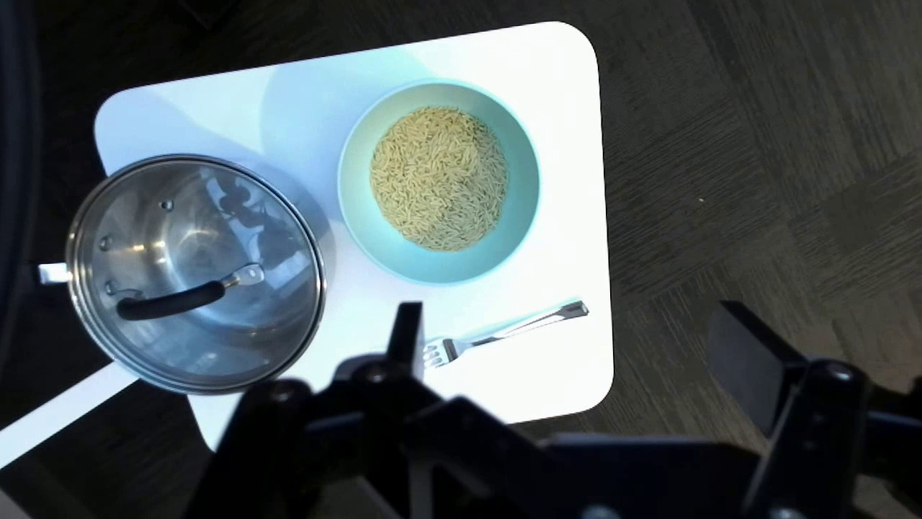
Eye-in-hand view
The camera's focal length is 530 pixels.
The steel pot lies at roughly 0.392 metres from the camera.
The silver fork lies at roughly 0.489 metres from the camera.
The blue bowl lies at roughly 0.418 metres from the camera.
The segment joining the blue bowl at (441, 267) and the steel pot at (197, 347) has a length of 0.191 metres.
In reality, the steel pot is 0.168 metres wide.
